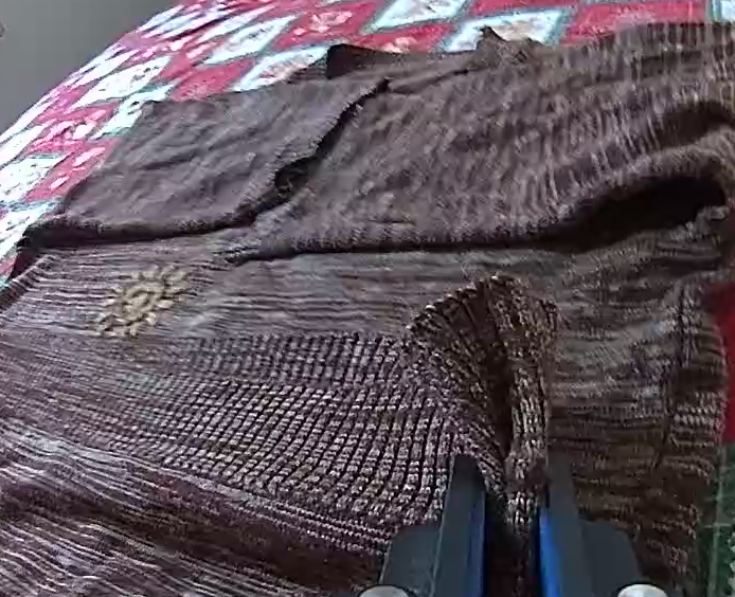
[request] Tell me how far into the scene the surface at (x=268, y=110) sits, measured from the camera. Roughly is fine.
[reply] 0.42 meters or so.
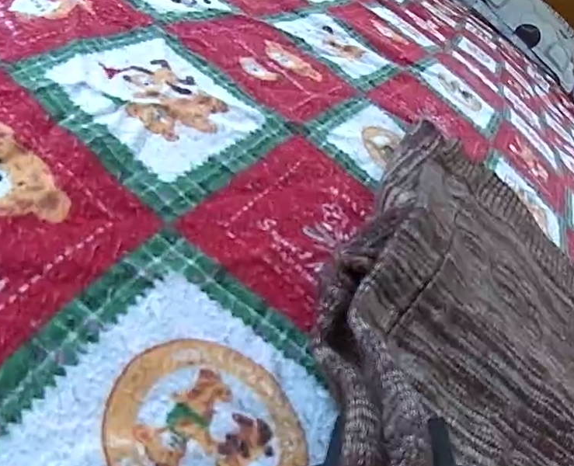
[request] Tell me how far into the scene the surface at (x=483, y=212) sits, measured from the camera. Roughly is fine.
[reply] 0.22 meters or so.
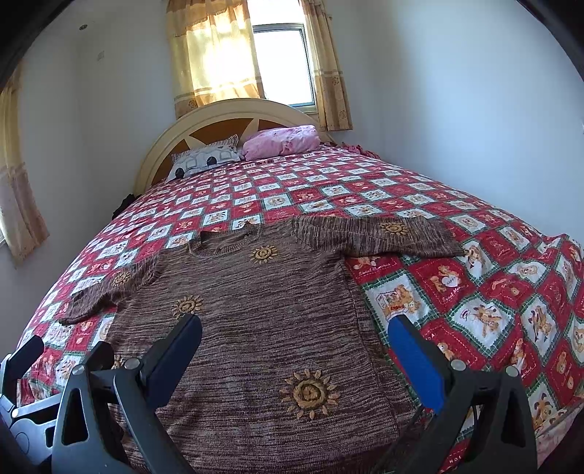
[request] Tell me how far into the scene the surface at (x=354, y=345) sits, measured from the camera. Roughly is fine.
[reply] 0.24 meters or so.
